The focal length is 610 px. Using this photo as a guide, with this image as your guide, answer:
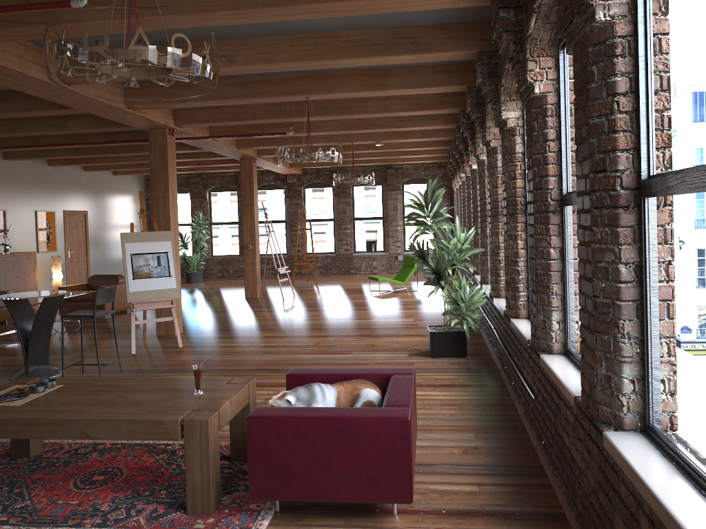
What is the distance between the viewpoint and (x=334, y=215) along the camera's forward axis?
1815cm

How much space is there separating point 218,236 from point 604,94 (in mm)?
16929

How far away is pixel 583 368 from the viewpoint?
2.87 m

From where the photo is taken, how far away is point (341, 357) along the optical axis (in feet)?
23.7

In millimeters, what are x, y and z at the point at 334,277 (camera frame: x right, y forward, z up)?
(-534, 17857, -1218)

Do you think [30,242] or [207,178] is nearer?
[30,242]

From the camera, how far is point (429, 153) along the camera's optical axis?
14.3 m

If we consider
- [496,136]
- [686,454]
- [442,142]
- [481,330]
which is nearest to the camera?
[686,454]

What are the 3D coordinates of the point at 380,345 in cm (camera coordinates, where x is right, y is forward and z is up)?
(36, 788, -141)

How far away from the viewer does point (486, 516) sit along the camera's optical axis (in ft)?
10.7

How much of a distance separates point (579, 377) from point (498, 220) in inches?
143

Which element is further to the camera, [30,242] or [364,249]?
[364,249]

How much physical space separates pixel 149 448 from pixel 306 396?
1542 millimetres

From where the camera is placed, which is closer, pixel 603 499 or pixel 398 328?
pixel 603 499

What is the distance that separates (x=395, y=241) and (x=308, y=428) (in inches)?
583

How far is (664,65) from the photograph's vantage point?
230cm

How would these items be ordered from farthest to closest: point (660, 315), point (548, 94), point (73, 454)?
point (73, 454)
point (548, 94)
point (660, 315)

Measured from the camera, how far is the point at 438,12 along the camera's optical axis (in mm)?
5271

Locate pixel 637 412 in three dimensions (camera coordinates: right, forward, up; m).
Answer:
(1.18, 2.54, -0.73)

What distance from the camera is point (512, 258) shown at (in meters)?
5.52

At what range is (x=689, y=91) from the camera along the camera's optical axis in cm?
209

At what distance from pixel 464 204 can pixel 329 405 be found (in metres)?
9.63

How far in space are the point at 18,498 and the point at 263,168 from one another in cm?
1315
